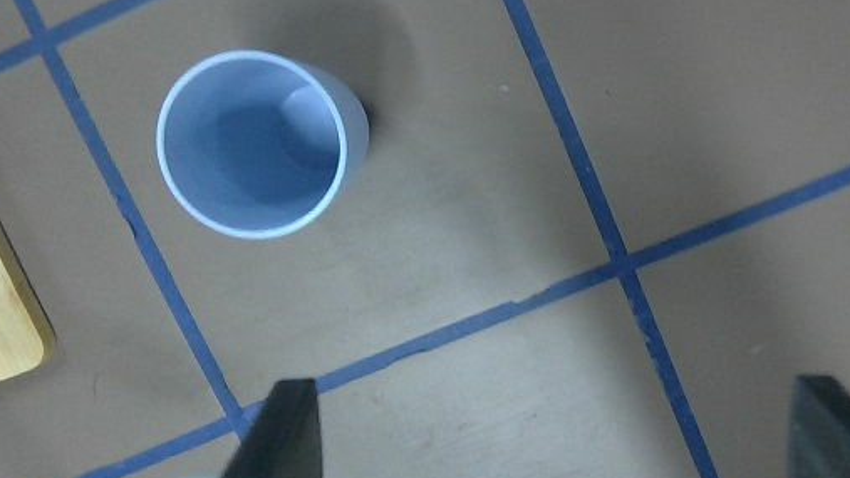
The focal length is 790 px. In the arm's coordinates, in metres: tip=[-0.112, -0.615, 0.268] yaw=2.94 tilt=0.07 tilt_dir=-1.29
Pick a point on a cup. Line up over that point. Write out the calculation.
Cup: at (260, 133)
Going straight down, the gripper lands at: (545, 205)
Gap right in the image ≈ -0.147 m
Gap up in the image ≈ 0.042 m
Image right, in the arm's axes = (cos(yaw), sin(yaw)) = (cos(2.94), sin(2.94)) = (-0.980, 0.200)
Image up, in the arm's axes = (-sin(yaw), cos(yaw)) = (-0.200, -0.980)
Move = gap right · image right + gap up · image up = -0.147 · (-0.980, 0.200) + 0.042 · (-0.200, -0.980) = (0.136, -0.071) m
New position = tip + move = (-0.112, -0.615) + (0.136, -0.071) = (0.024, -0.686) m
Distance to move = √(0.136² + (-0.071)²) = 0.153 m
Already lined up (within 0.02 m)? 0.153 ≥ 0.02, so no
